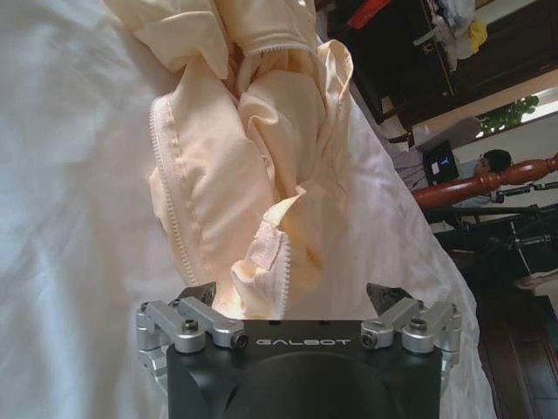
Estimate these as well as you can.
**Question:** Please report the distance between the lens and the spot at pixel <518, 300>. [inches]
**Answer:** Looking through the camera, the spot at pixel <518, 300> is about 102.7 inches away.

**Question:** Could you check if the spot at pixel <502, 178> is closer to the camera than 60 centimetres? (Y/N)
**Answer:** N.

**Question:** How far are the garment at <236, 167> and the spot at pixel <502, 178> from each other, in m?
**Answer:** Straight-line distance, the garment at <236, 167> to the spot at pixel <502, 178>: 1.272 metres.

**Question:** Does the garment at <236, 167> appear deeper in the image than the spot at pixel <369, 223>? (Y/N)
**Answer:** N.

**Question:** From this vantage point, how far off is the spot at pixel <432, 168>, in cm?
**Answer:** Relative to the camera, the spot at pixel <432, 168> sits at a depth of 275.2 centimetres.

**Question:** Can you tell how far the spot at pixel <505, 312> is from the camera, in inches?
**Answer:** The spot at pixel <505, 312> is at a depth of 103.0 inches.

